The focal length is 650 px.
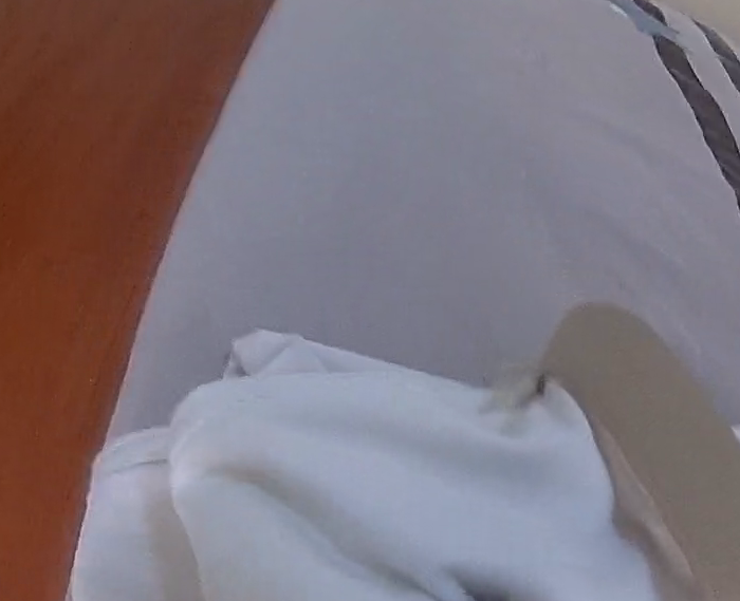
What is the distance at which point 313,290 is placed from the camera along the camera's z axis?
0.218 m

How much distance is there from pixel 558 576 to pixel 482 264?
0.147 metres

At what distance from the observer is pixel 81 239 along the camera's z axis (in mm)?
858

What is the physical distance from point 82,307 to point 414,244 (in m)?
0.667

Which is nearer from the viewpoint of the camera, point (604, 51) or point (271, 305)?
point (271, 305)

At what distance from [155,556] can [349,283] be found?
126 millimetres

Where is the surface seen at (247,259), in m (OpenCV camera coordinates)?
(-0.041, -0.015, 0.221)

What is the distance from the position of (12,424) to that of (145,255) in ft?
1.005

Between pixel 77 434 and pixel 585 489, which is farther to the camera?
pixel 77 434

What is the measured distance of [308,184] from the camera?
0.252 metres

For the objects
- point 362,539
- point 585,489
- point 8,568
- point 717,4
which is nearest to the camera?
point 362,539

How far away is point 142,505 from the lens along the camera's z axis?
0.123m

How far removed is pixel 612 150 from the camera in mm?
348

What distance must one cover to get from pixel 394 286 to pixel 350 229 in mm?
30

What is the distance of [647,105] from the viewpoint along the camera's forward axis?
0.415m

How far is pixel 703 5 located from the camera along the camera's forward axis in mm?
1153

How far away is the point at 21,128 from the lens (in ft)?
3.162

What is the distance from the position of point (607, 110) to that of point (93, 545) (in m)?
0.378

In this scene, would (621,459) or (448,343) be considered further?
(448,343)

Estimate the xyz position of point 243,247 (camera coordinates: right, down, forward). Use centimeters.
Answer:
(-4.3, -1.9, 22.4)

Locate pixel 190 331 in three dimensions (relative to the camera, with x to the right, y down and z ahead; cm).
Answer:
(-5.5, 0.8, 19.6)

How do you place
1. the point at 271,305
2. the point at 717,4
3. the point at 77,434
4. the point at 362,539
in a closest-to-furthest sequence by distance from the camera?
the point at 362,539, the point at 271,305, the point at 77,434, the point at 717,4

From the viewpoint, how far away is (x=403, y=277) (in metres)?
0.233
